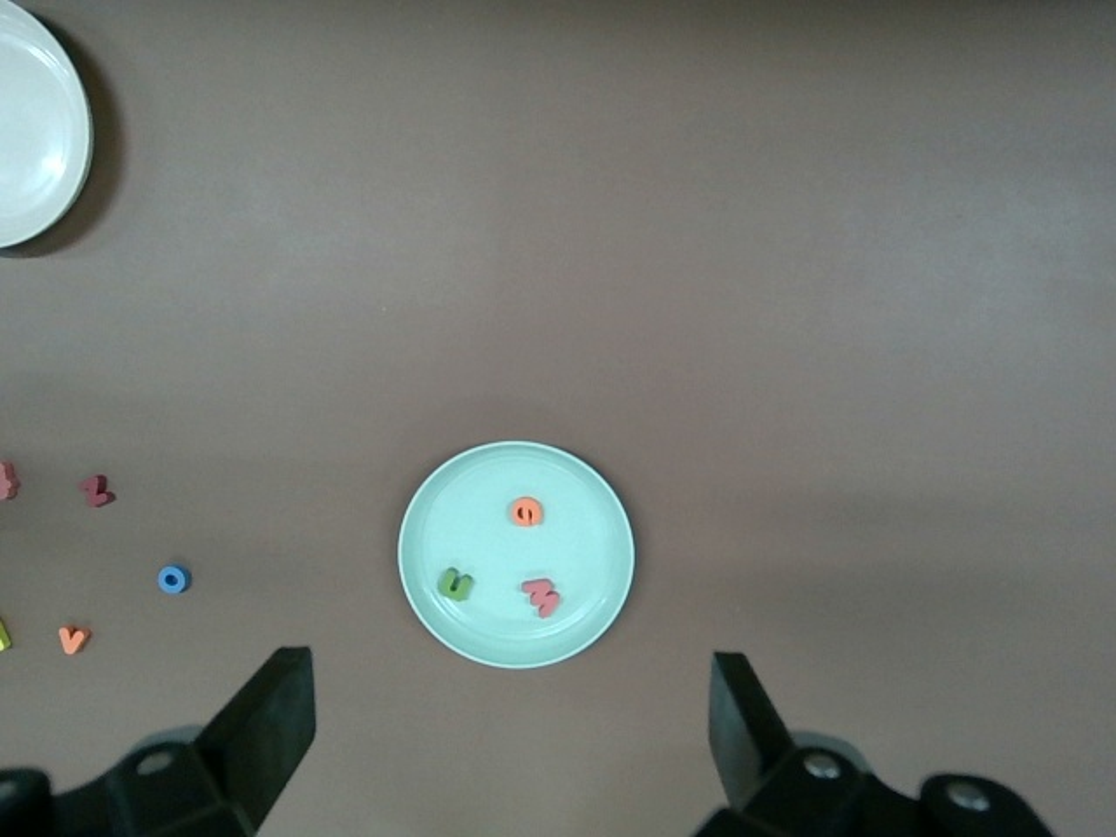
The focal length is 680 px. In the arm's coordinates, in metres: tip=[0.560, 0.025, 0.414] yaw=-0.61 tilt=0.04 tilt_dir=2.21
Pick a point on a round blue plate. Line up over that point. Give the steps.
Round blue plate: at (459, 527)
Where the gripper would land: (565, 441)
Offset right in the picture ≈ -0.092 m
Offset up in the picture ≈ -0.074 m
Picture right, in the arm's axes = (cos(yaw), sin(yaw)) = (cos(-0.61), sin(-0.61)) = (0.820, -0.573)
Picture up, in the arm's axes = (-sin(yaw), cos(yaw)) = (0.573, 0.820)
Move = offset right × picture right + offset up × picture up = -0.092 × (0.820, -0.573) + (-0.074) × (0.573, 0.820) = (-0.118, -0.008) m
Goal = tip + move = (0.560, 0.025) + (-0.118, -0.008) = (0.442, 0.017) m
Distance to move = √((-0.118)² + (-0.008)²) = 0.118 m
Already lined up (within 0.02 m)? 0.118 ≥ 0.02, so no
